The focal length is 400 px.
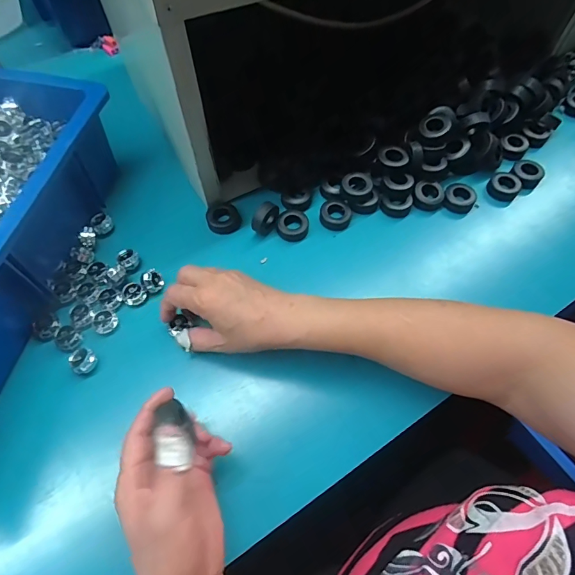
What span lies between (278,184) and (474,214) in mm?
253

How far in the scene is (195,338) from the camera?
1.264 feet

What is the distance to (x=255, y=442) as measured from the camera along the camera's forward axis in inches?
14.58

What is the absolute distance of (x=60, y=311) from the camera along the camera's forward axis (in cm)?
42.3

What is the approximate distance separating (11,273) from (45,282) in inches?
2.02

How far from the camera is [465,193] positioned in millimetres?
512

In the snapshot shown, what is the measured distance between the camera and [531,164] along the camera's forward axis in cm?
54.7

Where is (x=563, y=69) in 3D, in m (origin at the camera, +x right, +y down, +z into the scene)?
(0.521, -0.411, 0.752)

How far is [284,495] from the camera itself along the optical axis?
1.164 feet

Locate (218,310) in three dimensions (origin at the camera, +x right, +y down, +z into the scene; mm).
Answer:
(-61, 20, 350)

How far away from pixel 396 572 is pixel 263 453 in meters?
0.139

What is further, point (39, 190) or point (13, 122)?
point (13, 122)

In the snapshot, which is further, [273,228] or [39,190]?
[273,228]

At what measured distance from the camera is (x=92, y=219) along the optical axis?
0.481m

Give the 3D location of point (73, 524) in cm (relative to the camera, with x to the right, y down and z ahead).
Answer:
(-17.9, 19.8, 33.4)

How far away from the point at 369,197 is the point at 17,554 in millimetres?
504

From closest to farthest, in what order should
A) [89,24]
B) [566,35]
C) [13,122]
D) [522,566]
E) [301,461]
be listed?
[522,566] → [301,461] → [13,122] → [89,24] → [566,35]

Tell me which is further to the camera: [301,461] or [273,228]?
[273,228]

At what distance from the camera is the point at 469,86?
553mm

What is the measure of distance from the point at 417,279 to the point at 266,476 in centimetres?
27.0

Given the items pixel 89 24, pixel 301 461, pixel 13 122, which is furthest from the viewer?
pixel 89 24

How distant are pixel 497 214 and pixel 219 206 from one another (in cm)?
35.6

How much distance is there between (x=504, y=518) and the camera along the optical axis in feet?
0.815
